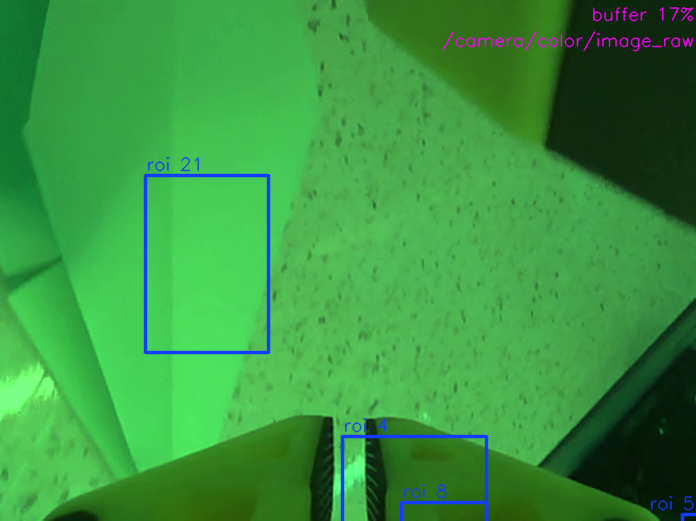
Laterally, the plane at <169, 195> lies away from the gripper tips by 4.6 centimetres left.
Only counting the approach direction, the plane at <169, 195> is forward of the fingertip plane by 7.6 centimetres.
